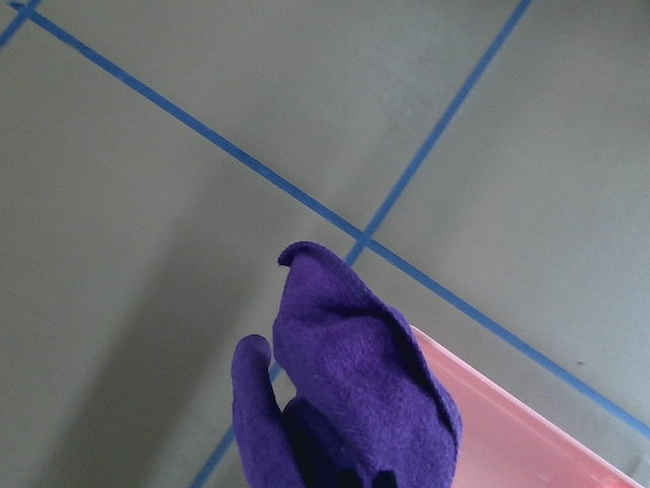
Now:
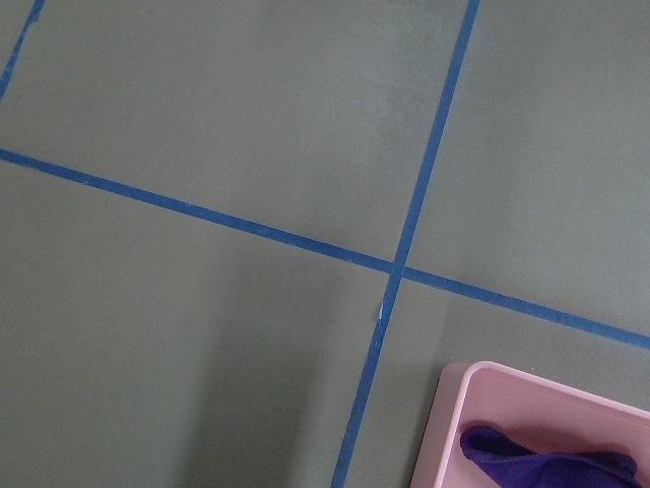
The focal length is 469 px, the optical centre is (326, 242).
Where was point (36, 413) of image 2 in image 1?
[23, 263]
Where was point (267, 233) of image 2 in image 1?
[267, 174]
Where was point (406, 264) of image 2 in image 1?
[373, 237]
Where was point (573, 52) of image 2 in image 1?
[562, 108]
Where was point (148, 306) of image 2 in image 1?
[147, 203]
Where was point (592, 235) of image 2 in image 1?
[523, 260]
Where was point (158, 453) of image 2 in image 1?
[122, 327]
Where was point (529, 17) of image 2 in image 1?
[538, 67]
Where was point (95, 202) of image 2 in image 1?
[125, 98]
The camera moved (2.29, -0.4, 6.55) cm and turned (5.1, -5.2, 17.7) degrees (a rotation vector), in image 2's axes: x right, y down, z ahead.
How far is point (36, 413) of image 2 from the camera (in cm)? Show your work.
Same point in image 1: (23, 263)
Lens distortion: small
Corrected for the turn = (23, 263) rotated by (-5.1, 5.2, -17.7) degrees = (101, 384)
Shift in x = 101 - 36 = 65 px
Pixels from centre = 101 - 326 = -225 px
Depth = (focal length × move right - pixels from centre × move ahead) / shift = (469 × 2.29 - (-225) × 6.55) / 65 = (1074.01 - (-1473.75)) / 65 = 2547.76 / 65 = 39.2 cm
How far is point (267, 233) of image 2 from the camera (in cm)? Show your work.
Same point in image 1: (267, 174)
Lens distortion: small
Corrected for the turn = (267, 174) rotated by (-5.1, 5.2, -17.7) degrees = (298, 230)
Shift in x = 298 - 267 = 31 px
Pixels from centre = 298 - 326 = -28 px
Depth = (focal length × move right - pixels from centre × move ahead) / shift = (469 × 2.29 - (-28) × 6.55) / 31 = (1074.01 - (-183.4)) / 31 = 1257.41 / 31 = 40.6 cm
